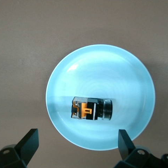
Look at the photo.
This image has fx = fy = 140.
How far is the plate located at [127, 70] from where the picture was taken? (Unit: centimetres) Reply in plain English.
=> About 23.2 centimeters.
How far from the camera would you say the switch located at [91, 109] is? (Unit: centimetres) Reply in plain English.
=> That's 21.5 centimeters.
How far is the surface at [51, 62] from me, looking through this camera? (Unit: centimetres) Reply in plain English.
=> Its depth is about 24.7 centimeters.
